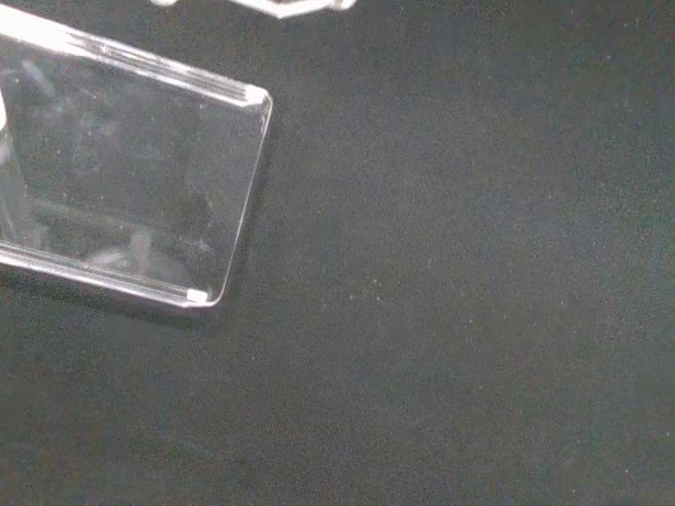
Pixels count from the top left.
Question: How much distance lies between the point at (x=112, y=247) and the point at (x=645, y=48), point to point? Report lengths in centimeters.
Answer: approx 28.1 centimeters

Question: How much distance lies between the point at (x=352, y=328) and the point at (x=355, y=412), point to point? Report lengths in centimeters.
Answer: approx 3.2 centimeters

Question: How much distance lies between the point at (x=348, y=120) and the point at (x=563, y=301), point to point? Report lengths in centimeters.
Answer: approx 12.2 centimeters

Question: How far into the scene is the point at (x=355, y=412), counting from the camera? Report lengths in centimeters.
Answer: It's about 29.5 centimeters away.

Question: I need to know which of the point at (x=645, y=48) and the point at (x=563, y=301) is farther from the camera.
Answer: The point at (x=645, y=48) is the more distant one.

